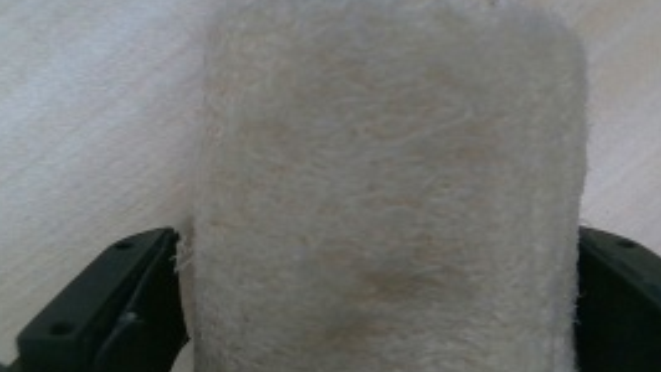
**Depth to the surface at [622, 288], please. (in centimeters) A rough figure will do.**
about 8cm

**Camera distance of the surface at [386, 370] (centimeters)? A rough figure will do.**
about 7cm

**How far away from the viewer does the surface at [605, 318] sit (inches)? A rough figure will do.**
about 3in

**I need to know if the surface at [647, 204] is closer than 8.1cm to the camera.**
no

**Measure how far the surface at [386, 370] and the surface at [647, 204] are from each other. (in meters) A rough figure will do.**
about 0.10m

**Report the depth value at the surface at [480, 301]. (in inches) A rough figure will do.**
about 3in

